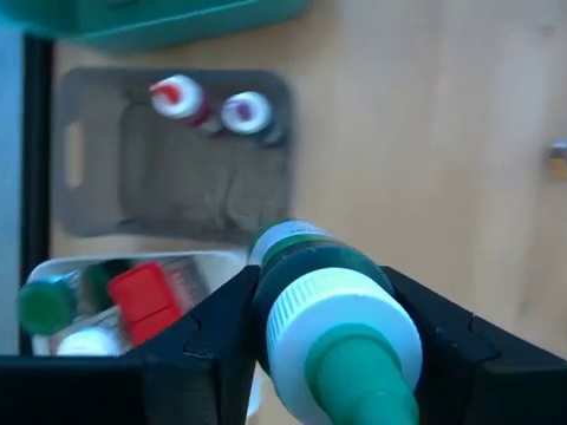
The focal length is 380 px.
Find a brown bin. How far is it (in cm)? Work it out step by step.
Position in the image: (177, 154)
Endpoints: (52, 153), (292, 158)
Span in pixels = √((292 - 52)² + (158 - 153)²) = 240 px
True span ≈ 25.1 cm
Distance from the camera = focal length × true span / span in pixels = 380 × 25.1 / 240 = 39.7 cm
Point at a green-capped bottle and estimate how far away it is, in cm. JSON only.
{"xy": [331, 331], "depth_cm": 6.7}
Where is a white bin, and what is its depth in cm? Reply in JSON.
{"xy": [136, 300], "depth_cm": 30.4}
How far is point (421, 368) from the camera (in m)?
0.071
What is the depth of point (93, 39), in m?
0.312
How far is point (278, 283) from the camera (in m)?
0.082
